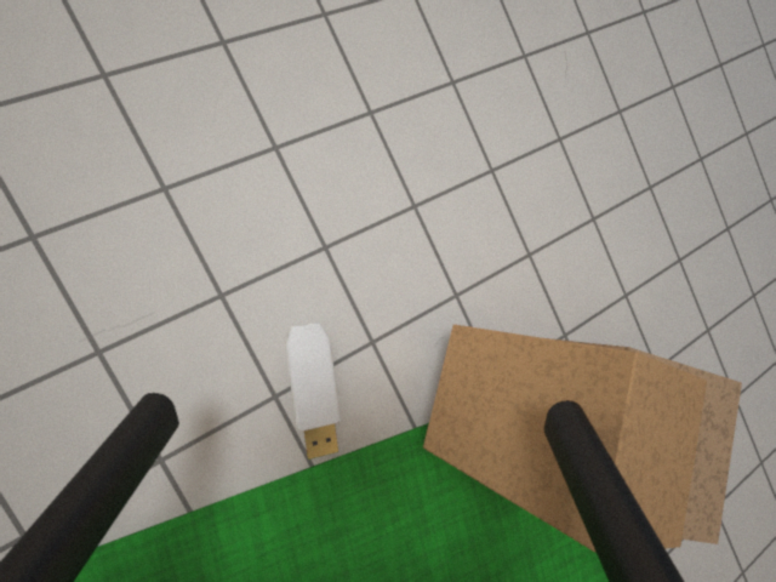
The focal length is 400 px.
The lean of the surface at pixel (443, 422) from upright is 15 deg.
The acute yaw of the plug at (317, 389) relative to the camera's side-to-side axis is 82 deg.
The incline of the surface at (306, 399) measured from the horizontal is 0 deg.
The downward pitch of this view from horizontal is 73 deg.
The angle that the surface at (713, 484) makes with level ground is 0 deg.
